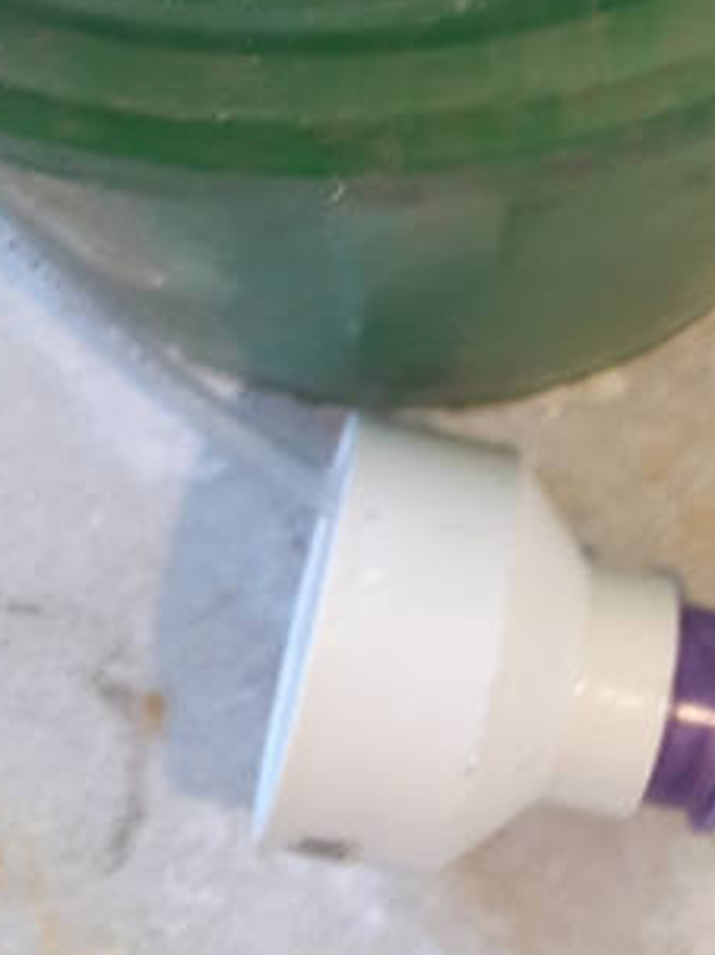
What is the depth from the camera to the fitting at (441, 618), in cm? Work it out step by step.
Edge pixels: (429, 433), (429, 866)
Actual span across the view ~ 10.6 cm
Span in the image = 866 - 433 = 433 px
Focal length ~ 2310 px
Distance from the camera = focal length * actual span / span in the image = 2310 * 10.6 / 433 = 56.5 cm
